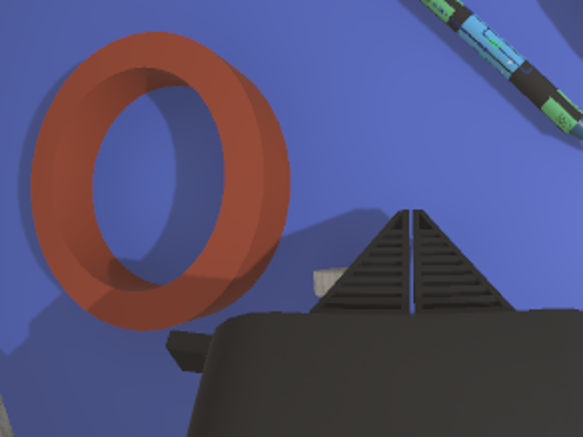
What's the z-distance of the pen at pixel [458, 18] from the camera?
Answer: 15 cm
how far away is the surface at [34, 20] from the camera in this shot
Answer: 22 cm
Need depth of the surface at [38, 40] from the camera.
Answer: 22 cm
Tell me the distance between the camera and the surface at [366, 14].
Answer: 17 cm
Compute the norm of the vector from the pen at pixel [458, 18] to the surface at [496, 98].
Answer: 3 cm
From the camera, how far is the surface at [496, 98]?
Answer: 15 cm
